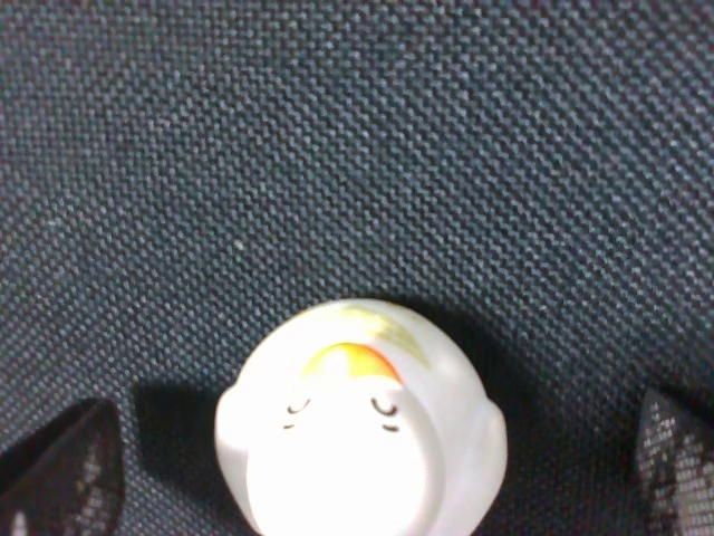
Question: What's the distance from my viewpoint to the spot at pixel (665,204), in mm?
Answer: Maybe 111 mm.

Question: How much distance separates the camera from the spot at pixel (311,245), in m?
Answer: It's roughly 0.118 m from the lens.

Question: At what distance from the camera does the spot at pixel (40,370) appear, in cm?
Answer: 13.1 cm, roughly.

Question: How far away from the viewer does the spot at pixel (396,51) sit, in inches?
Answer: 4.2 in, roughly.

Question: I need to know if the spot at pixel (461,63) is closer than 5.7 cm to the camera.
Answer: no

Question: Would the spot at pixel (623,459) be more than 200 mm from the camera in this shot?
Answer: no

